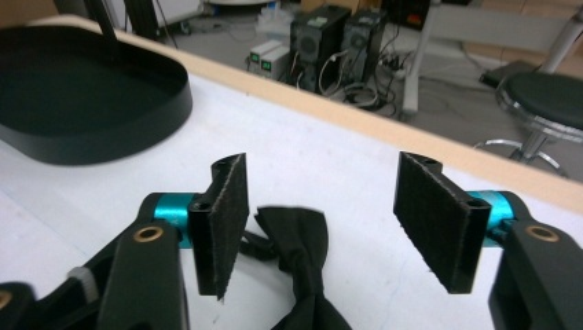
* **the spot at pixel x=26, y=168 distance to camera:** 228 millimeters
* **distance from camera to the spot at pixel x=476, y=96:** 1659 millimeters
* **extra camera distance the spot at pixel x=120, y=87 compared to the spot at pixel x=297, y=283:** 165 millimeters
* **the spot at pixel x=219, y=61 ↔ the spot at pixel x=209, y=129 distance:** 1820 millimeters
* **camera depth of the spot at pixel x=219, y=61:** 1930 millimeters
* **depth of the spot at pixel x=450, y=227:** 77 millimeters
